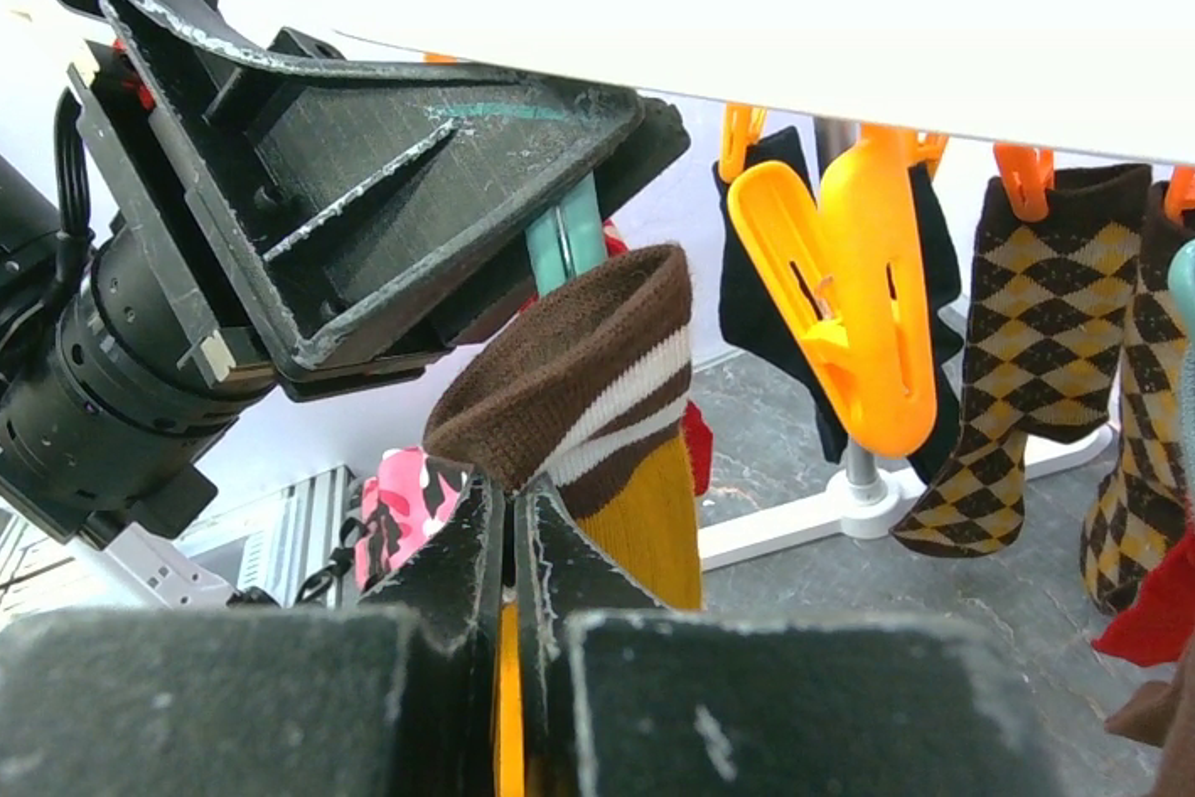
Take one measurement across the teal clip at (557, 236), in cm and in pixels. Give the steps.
Physical size ≈ 1.4 cm
Endpoints: (528, 243), (602, 226)
Size in pixels = √((602 - 528)² + (243 - 226)²) = 76 px
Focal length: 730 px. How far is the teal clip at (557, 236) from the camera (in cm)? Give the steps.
Distance from the camera = focal length · physical size / size in pixels = 730 · 1.4 / 76 = 13.4 cm
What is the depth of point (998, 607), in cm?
51.6
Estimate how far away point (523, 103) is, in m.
0.131
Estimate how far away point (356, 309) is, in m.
0.138
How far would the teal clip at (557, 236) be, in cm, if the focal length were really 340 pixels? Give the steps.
Distance from the camera = focal length · physical size / size in pixels = 340 · 1.4 / 76 = 6.3 cm
